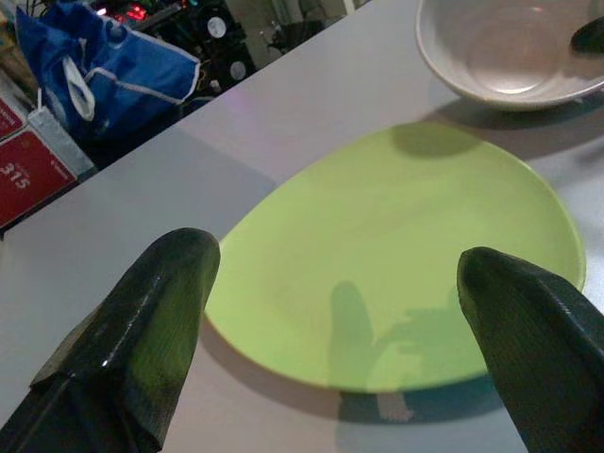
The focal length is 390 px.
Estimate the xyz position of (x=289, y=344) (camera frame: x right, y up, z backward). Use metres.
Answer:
(-0.008, -0.062, -0.204)

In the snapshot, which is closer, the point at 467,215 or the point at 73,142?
the point at 467,215

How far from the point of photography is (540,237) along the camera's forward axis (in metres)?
0.20

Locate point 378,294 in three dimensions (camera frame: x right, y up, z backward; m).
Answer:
(0.042, -0.037, -0.215)

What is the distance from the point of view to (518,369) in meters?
0.08

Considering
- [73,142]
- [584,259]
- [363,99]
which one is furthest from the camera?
[73,142]

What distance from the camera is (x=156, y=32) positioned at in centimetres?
89.8

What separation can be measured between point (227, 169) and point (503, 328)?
37.4 centimetres

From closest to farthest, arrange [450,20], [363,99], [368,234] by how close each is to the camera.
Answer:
[368,234], [450,20], [363,99]

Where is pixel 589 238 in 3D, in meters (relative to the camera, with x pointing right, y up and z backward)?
(0.144, -0.005, -0.191)

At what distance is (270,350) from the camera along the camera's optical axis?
0.666 feet

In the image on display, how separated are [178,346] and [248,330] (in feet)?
0.48

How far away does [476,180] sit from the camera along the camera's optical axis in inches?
9.86

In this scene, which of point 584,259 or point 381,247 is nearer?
point 584,259

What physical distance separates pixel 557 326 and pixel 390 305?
0.14 meters

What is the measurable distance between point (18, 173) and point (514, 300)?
0.72 meters

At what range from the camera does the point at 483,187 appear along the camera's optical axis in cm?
24.3

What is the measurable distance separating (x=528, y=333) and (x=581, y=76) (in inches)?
11.50

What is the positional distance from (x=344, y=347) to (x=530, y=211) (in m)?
0.13

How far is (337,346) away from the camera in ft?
0.64

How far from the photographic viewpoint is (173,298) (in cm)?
7.3

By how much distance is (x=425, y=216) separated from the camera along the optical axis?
24.7 centimetres
